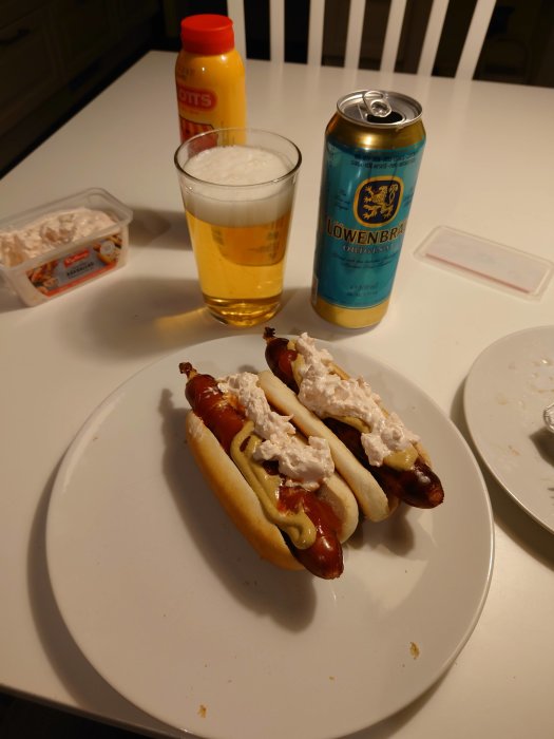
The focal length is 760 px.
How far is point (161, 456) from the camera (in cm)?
49.4
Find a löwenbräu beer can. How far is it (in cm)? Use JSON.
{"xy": [364, 204], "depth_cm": 50.6}
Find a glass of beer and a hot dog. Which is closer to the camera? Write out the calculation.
Glass of beer: at (239, 218), depth: about 53.0 cm
Hot dog: at (268, 474), depth: about 44.6 cm
Comparison: 44.6 < 53.0
Closer: hot dog
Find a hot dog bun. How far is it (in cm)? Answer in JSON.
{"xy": [251, 504], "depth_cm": 44.3}
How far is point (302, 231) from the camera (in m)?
0.70
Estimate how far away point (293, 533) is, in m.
0.42
